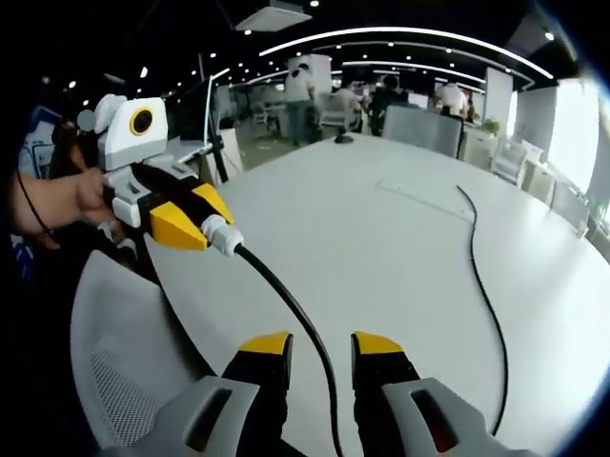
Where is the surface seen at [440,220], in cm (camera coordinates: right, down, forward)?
(30.7, -4.0, 42.0)

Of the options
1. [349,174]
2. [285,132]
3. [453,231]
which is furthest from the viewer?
[285,132]

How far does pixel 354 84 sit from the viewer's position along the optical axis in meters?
2.774

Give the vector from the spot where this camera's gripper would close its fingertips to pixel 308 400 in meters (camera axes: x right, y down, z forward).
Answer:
(-0.011, 0.129, 0.052)

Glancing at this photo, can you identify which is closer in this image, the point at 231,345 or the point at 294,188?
the point at 231,345

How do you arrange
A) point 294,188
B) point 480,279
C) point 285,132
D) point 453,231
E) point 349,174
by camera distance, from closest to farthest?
point 480,279, point 453,231, point 294,188, point 349,174, point 285,132

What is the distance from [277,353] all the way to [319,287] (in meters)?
0.230

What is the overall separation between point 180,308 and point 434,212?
23.15 inches

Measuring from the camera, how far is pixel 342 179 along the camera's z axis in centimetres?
59.4

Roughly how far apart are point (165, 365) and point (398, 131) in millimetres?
1293

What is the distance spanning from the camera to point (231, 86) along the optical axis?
3.910 meters

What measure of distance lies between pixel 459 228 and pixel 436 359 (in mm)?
327

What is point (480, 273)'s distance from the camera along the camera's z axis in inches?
11.39

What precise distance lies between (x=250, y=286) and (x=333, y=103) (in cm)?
302.8

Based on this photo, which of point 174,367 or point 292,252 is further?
point 292,252

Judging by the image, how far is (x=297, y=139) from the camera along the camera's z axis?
334.3cm

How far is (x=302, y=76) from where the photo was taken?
2550 mm

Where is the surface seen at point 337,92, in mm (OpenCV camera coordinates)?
(345, -2088, 2363)

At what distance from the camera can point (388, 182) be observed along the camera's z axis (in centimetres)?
57.1

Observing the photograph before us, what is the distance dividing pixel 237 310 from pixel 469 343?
0.356 m

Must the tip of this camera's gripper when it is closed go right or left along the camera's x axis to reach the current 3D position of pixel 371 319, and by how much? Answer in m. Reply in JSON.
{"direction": "right", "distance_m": 0.076}

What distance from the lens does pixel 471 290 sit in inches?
10.52

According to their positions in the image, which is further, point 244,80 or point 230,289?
point 244,80

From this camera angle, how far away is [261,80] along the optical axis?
13.241 ft

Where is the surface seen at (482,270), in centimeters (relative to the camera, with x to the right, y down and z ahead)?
(33.5, 6.7, 29.3)

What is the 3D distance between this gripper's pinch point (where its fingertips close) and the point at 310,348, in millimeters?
135

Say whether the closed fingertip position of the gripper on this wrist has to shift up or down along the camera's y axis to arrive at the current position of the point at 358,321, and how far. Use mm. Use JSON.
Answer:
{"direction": "down", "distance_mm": 55}
